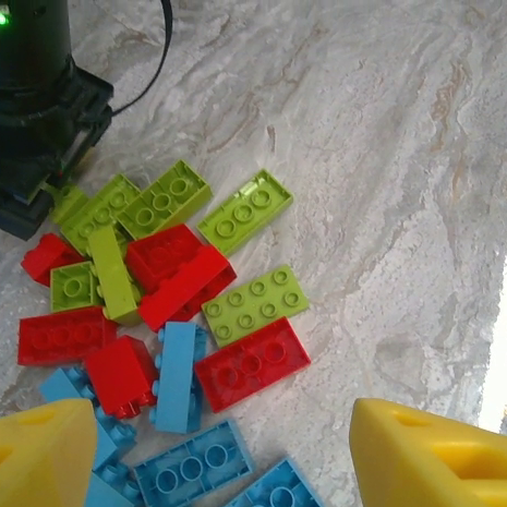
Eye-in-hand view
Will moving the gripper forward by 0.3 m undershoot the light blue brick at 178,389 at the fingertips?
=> no
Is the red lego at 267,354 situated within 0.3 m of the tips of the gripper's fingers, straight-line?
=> yes
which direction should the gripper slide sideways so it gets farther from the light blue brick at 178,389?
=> right
